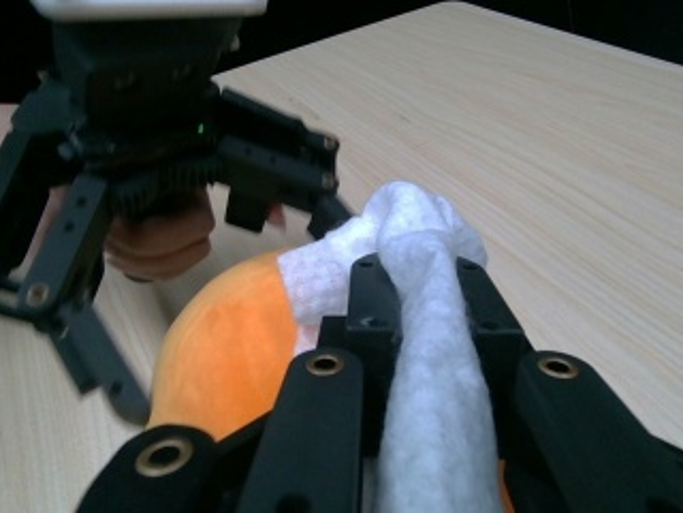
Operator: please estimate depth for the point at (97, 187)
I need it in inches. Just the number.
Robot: 6.3
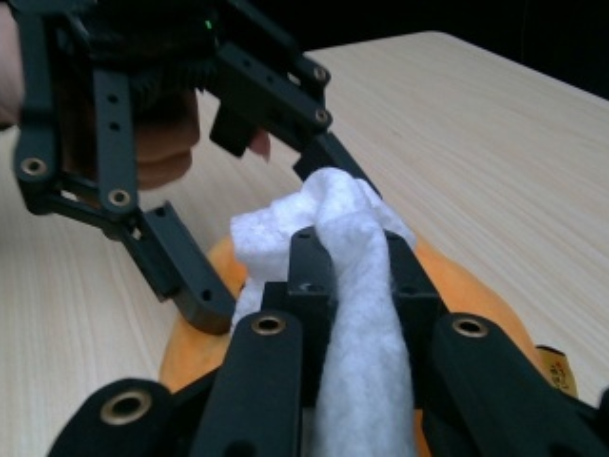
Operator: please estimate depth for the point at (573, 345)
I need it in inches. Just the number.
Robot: 8.8
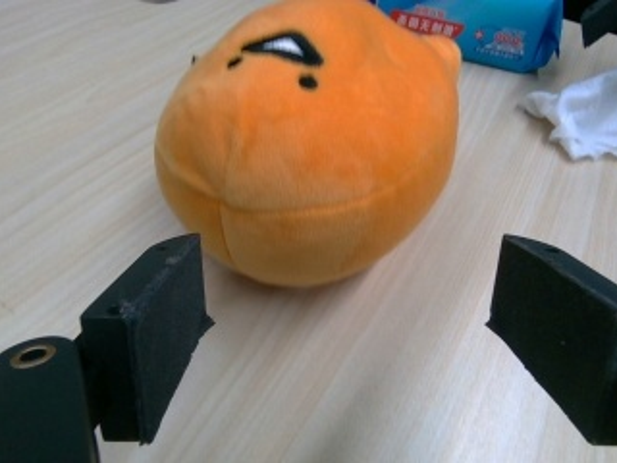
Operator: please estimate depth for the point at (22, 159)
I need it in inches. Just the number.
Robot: 9.6
